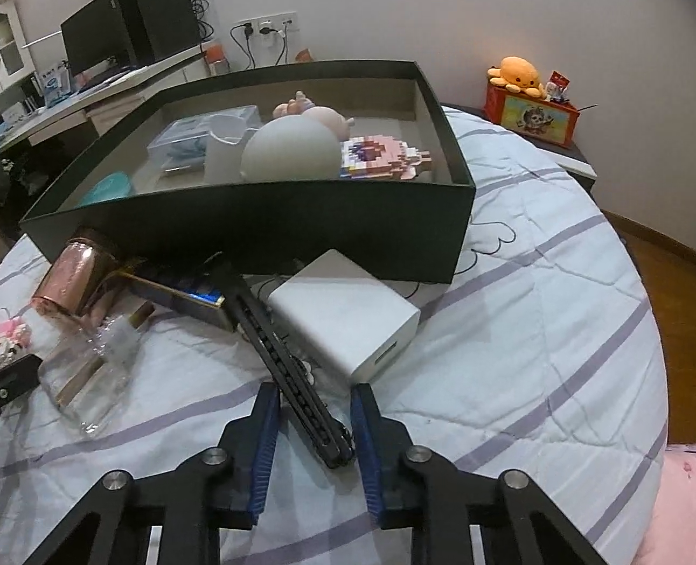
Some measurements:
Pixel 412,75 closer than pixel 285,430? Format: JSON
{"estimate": false}

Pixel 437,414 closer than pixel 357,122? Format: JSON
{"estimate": true}

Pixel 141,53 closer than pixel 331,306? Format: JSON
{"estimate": false}

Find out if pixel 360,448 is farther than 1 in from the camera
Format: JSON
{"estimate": true}

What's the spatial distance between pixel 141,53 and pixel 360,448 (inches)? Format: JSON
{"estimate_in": 55.2}

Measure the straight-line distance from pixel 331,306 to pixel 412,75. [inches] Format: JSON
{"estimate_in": 10.5}

